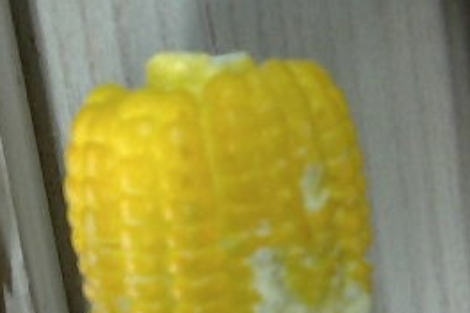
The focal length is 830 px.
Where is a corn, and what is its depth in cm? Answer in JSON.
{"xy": [219, 212], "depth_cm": 12.4}
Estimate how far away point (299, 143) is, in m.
0.13
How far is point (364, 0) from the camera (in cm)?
24.2
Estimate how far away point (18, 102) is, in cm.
23.1
